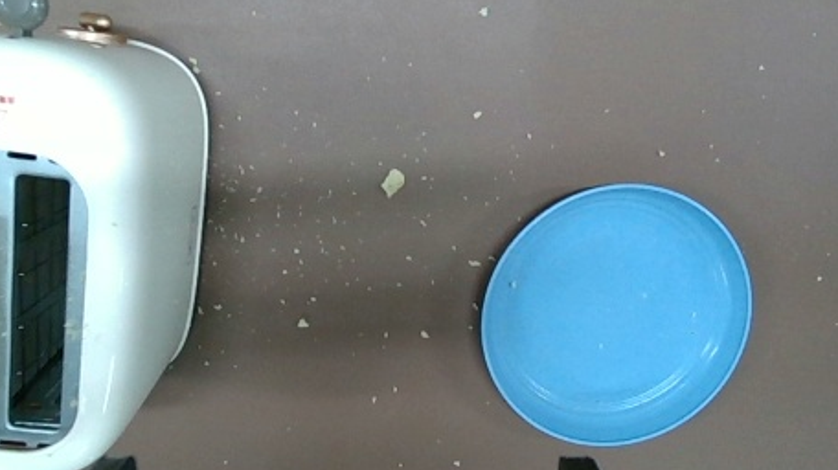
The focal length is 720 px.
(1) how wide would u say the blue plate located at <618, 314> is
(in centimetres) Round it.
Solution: 20cm
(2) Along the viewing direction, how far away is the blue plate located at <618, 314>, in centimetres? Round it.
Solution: 53cm
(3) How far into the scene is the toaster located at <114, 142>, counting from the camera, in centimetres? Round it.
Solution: 33cm
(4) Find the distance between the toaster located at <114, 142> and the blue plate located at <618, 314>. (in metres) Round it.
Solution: 0.38m
